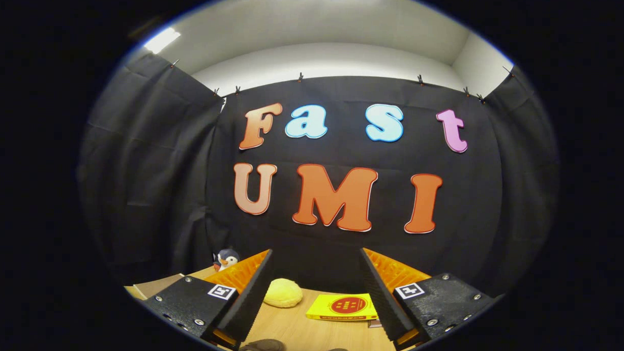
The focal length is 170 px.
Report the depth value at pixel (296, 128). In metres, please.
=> 0.848 m
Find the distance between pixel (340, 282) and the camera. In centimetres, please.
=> 62.9 cm
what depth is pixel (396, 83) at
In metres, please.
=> 0.730 m
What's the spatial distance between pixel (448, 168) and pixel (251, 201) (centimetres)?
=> 102.4 cm
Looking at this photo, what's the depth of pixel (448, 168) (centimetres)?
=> 59.5 cm
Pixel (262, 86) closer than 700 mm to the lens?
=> No
